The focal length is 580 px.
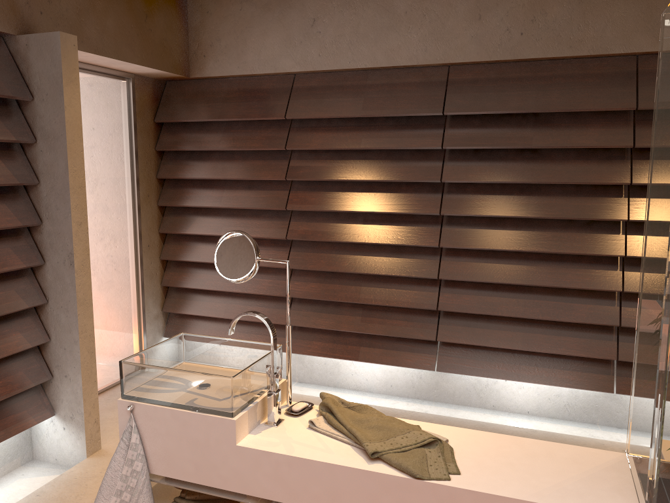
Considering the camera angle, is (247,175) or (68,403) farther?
(247,175)

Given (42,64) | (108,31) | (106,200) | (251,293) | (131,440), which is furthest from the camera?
(251,293)

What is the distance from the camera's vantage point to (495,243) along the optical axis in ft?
10.8

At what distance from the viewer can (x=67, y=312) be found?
2.76 metres

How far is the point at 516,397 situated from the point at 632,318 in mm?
837

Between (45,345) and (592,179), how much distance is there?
9.54ft

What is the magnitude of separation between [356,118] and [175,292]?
1796 millimetres

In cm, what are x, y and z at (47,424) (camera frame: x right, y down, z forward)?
(-144, 86, 290)

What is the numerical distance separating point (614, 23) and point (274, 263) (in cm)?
236

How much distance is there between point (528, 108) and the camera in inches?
123

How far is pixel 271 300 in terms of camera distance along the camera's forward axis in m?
3.91

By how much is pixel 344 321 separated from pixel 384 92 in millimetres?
1430

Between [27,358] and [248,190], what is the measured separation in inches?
65.5

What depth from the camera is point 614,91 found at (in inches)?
118

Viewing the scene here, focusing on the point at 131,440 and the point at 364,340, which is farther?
the point at 364,340

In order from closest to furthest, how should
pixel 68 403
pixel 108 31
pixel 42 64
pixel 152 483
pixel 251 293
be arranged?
1. pixel 152 483
2. pixel 42 64
3. pixel 68 403
4. pixel 108 31
5. pixel 251 293

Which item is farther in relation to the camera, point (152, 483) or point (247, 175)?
point (247, 175)

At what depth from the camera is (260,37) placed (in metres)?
3.68

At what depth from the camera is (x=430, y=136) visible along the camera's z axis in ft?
11.0

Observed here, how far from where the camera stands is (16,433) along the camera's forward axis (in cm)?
266

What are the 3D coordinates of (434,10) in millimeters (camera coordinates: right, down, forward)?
(566, -1367, 3290)

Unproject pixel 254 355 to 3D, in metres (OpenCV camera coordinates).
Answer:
(-0.28, 0.36, 2.03)

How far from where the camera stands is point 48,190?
270 centimetres
